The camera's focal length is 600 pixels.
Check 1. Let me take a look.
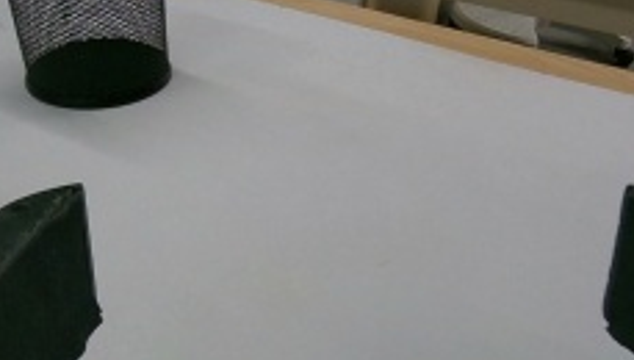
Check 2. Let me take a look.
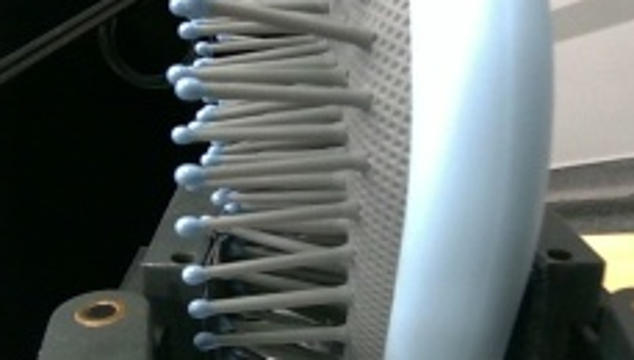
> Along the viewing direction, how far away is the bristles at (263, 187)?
Along the camera's viewing axis, the bristles at (263, 187) are 0.086 m out.
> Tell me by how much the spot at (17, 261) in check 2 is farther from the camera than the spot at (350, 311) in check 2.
Subtracting the depth of the spot at (350, 311) in check 2 from that of the spot at (17, 261) in check 2 gives 1.092 m.
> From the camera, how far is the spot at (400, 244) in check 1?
Relative to the camera, the spot at (400, 244) in check 1 sits at a depth of 0.247 m.
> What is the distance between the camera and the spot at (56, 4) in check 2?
The camera depth at the spot at (56, 4) in check 2 is 1.239 m.
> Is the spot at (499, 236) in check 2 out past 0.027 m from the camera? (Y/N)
Y
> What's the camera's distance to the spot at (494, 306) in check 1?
Seen from the camera, the spot at (494, 306) in check 1 lies at a depth of 0.223 m.
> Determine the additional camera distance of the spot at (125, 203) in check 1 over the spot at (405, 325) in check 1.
Along the depth axis, the spot at (125, 203) in check 1 lies beyond the spot at (405, 325) in check 1 by 0.044 m.
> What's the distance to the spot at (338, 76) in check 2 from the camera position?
The estimated depth of the spot at (338, 76) in check 2 from the camera is 0.084 m.
